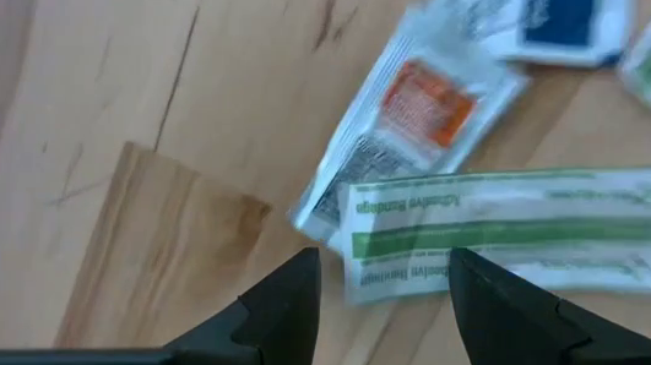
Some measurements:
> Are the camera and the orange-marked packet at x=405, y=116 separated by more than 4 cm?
Yes.
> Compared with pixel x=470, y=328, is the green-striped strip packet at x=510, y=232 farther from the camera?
Yes.
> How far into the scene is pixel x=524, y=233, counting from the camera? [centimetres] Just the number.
11.5
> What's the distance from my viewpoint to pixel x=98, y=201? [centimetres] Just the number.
12.1
